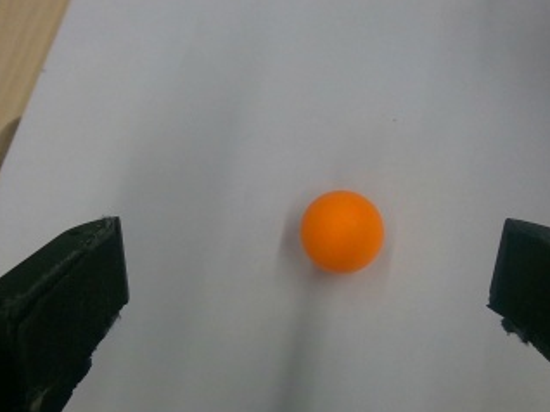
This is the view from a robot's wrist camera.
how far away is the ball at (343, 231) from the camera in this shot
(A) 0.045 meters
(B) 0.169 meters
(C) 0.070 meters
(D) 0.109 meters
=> B
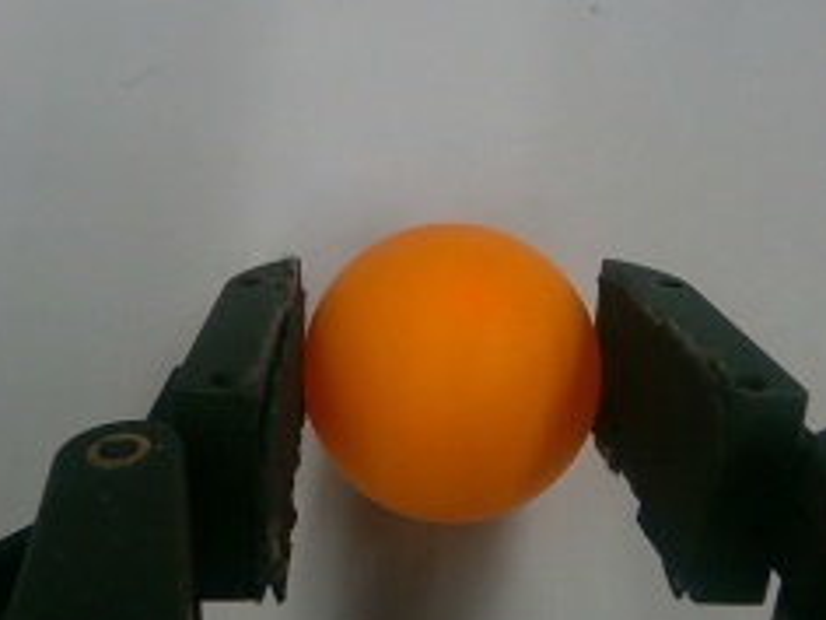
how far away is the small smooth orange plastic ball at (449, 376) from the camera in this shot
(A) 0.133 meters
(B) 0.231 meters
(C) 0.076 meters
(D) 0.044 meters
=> C
